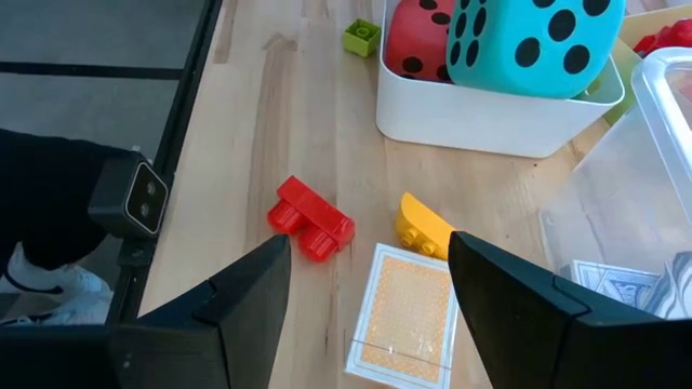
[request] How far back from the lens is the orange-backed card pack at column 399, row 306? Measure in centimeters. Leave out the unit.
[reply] 24.3
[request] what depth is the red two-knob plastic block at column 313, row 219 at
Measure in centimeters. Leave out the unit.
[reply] 25.6
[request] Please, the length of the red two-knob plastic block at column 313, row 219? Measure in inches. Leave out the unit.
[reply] 2.4
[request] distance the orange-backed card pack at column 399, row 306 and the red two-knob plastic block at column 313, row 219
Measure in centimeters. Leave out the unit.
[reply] 8.5
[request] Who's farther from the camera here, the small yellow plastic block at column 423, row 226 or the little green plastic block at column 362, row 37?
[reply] little green plastic block
